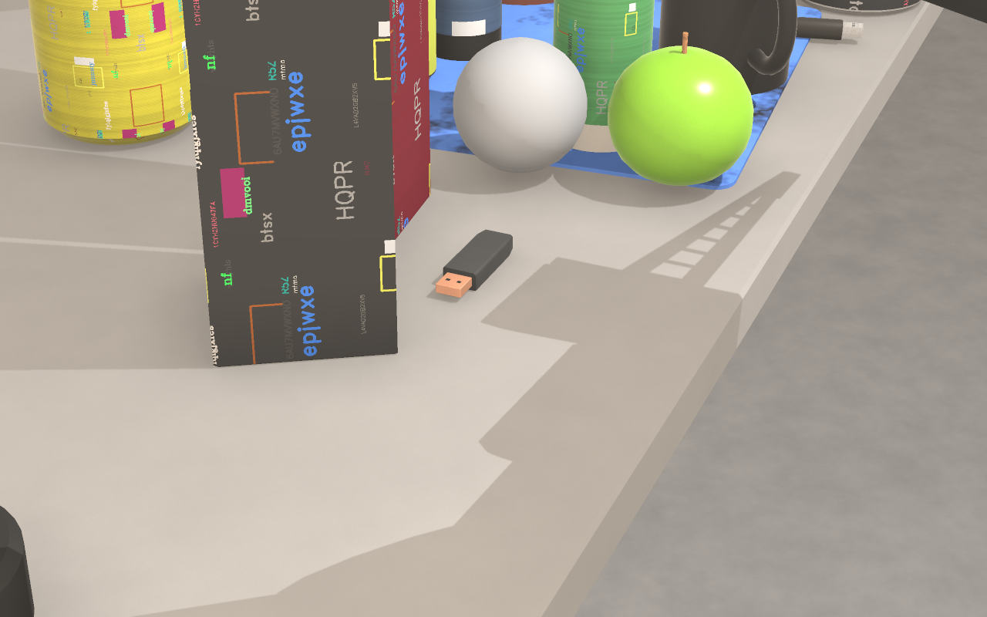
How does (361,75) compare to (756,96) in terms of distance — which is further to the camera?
(756,96)

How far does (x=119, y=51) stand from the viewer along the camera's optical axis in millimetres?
860

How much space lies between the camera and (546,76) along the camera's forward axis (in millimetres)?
823

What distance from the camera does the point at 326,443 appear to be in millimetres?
653

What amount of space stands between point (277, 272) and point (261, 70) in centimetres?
8.6

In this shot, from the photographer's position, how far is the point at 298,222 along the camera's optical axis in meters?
0.675

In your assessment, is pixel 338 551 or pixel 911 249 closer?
pixel 338 551

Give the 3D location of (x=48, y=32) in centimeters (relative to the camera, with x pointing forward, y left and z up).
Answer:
(86.4, 22.4, 13.9)

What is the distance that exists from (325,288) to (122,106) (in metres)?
0.239

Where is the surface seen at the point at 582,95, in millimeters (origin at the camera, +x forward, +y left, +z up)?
(840, -43, 104)

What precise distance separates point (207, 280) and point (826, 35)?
49.1 cm

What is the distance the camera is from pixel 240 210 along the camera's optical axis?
0.668 m

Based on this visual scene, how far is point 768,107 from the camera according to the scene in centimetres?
93.9

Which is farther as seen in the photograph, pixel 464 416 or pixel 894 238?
pixel 894 238

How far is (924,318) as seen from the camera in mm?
2242

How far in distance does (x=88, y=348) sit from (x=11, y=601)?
19.6cm

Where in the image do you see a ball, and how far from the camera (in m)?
[520,105], 0.820 m

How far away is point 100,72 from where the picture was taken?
0.864 metres
